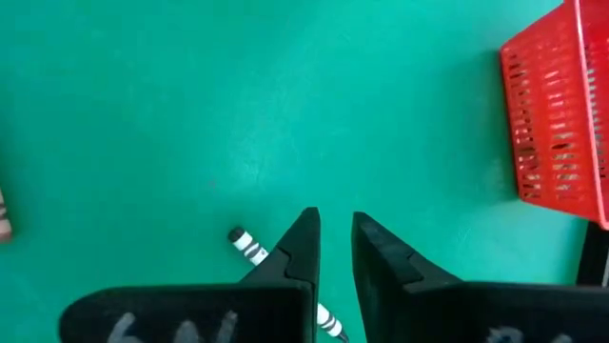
For this image, is the camera closer to the crayon seen at (249, 249) or not, when compared with the spot at pixel (454, 54)?
(1) Yes
(2) No
Answer: 1
Can you tell how far the spot at pixel (254, 76) is from the camera?
(1) 0.10 metres
(2) 0.20 metres
(3) 0.41 metres
(4) 0.82 metres
Answer: 2
Checking: how far is the spot at pixel (325, 293) from my camera right now?
(1) 0.09 metres
(2) 0.21 metres
Answer: 2
Which one's further back, the spot at pixel (260, 117) or the spot at pixel (484, 102)?
(1) the spot at pixel (260, 117)
(2) the spot at pixel (484, 102)
Answer: 2
